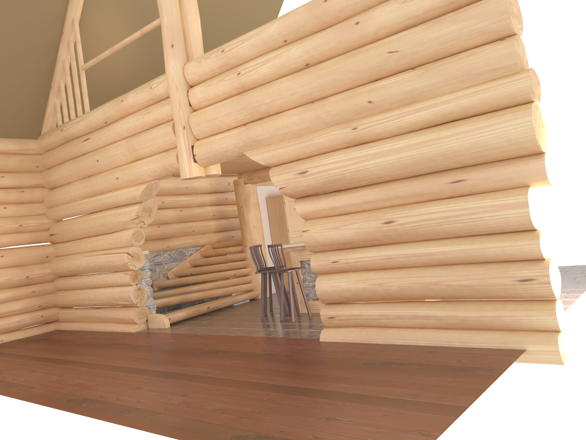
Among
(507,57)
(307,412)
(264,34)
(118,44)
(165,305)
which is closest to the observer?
(307,412)

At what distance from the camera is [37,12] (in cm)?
1024

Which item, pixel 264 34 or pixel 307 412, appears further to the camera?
pixel 264 34

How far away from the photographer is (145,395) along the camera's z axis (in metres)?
5.40

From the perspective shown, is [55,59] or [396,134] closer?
[396,134]

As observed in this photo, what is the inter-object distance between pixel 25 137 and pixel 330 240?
8.47 meters

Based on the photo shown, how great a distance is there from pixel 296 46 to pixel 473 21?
2432mm

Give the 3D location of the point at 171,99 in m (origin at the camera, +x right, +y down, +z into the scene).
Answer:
(-2.00, -1.99, 8.37)

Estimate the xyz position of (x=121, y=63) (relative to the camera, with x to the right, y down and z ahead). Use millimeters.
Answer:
(-4113, -3744, 12138)

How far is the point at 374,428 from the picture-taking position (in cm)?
372

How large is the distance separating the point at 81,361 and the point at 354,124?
530cm

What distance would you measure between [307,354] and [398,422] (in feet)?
8.05

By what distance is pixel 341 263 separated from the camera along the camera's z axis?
6563 millimetres

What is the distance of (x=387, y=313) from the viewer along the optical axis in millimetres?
6198

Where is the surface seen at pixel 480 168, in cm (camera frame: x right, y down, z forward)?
(203, -55, 548)

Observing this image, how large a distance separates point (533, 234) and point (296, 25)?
13.2 ft

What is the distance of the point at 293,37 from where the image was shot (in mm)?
6963

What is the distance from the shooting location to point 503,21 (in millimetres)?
5142

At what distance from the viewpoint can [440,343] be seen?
5.70 m

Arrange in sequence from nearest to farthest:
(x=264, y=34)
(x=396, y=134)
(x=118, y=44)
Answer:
1. (x=396, y=134)
2. (x=264, y=34)
3. (x=118, y=44)

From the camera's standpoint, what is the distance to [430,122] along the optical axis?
5.76 meters

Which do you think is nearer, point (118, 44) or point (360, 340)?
point (360, 340)

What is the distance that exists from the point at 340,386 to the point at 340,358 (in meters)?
0.99
